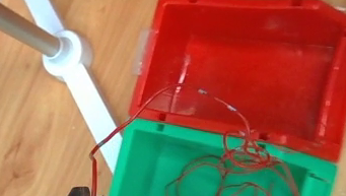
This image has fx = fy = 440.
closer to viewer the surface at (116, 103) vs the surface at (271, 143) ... the surface at (271, 143)
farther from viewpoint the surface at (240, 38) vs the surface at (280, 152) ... the surface at (240, 38)
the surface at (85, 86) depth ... 502 mm
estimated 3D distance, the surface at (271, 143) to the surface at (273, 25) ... 120 mm
